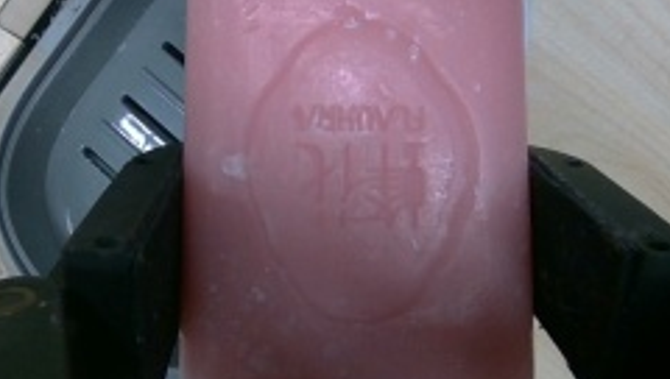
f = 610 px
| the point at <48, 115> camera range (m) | 0.14 |
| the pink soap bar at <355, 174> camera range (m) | 0.09 |
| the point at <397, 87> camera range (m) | 0.09 |
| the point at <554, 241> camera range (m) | 0.09 |
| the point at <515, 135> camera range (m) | 0.09 |
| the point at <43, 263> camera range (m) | 0.14 |
